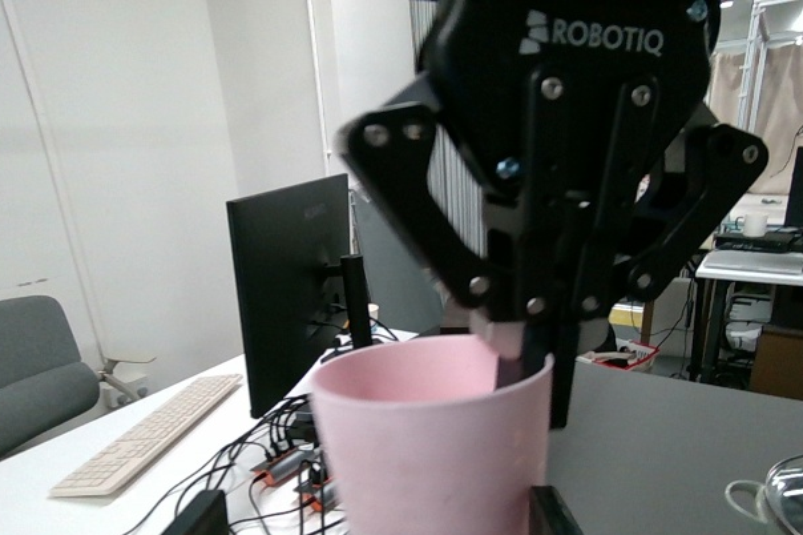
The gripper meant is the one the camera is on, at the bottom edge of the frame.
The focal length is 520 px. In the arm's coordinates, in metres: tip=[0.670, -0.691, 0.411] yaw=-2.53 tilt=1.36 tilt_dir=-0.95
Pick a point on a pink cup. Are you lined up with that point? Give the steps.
Pink cup: pixel (436, 453)
Where the gripper would land if lowered vertically: (380, 519)
Gap right in the picture ~ 0.018 m
Gap up in the picture ~ -0.018 m (as if seen from straight overhead; perspective puts the point's pixel above the landing spot)
Picture right, in the arm's axes = (cos(yaw), sin(yaw)) = (cos(-2.53), sin(-2.53)) = (-0.819, -0.574)
Picture up, in the arm's axes = (-sin(yaw), cos(yaw)) = (0.574, -0.819)
Move = gap right * picture right + gap up * picture up = 0.018 * (-0.819, -0.574) + (-0.018) * (0.574, -0.819) = (-0.025, 0.004) m
Goal = tip + move = (0.670, -0.691) + (-0.025, 0.004) = (0.645, -0.687) m
Distance to move = sqrt((-0.025)**2 + 0.004**2) = 0.025 m
Lined up (within 0.02 m)? 0.025 >= 0.02, so no
